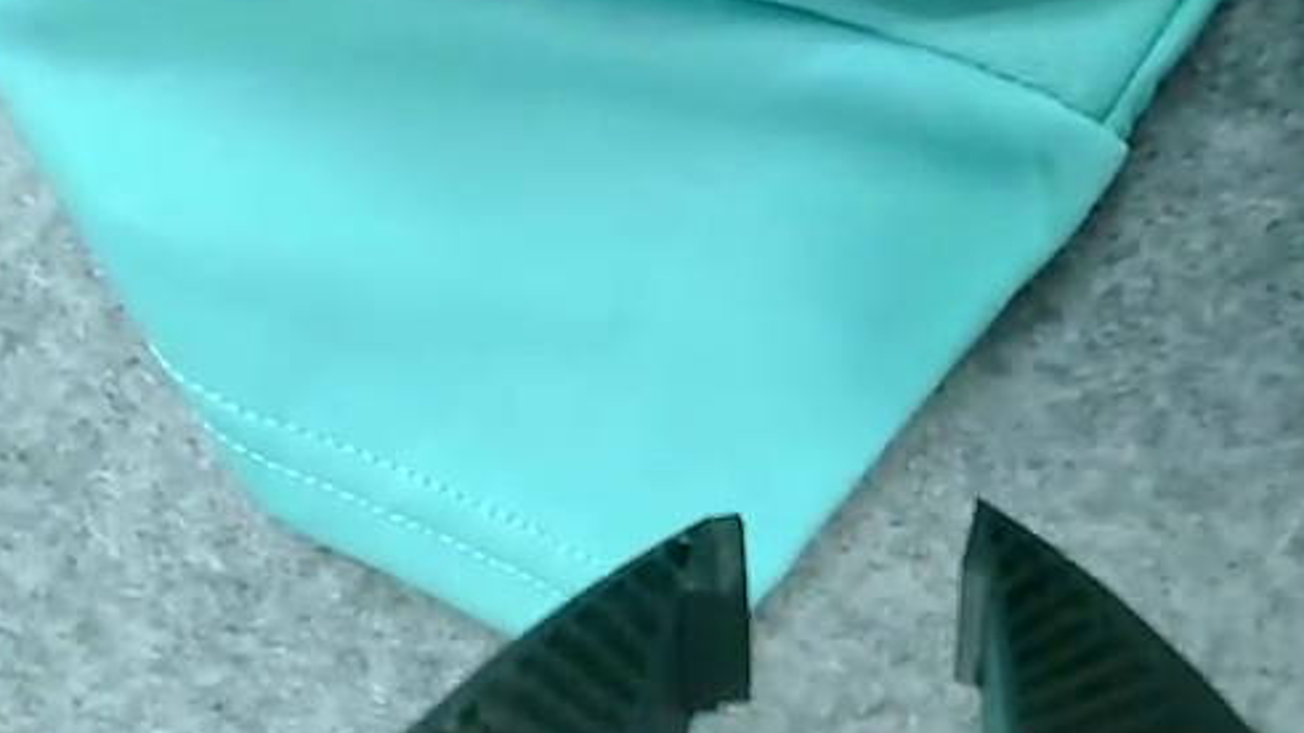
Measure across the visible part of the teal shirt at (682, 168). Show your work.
Physical size ≈ 12.8 cm
Edges: (46, 168), (1119, 168)
Size in the image = 1119 − 46 = 1073 px
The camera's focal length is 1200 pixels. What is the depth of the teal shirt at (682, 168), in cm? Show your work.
Depth = focal length × physical size ÷ size in the image = 1200 × 12.8 ÷ 1073 = 14.3 cm
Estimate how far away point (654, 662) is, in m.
0.107
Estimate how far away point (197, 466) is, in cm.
17.4
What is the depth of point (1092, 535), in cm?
16.0
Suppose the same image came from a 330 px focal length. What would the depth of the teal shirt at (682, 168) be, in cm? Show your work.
Depth = focal length × physical size ÷ size in the image = 330 × 12.8 ÷ 1073 = 3.9 cm
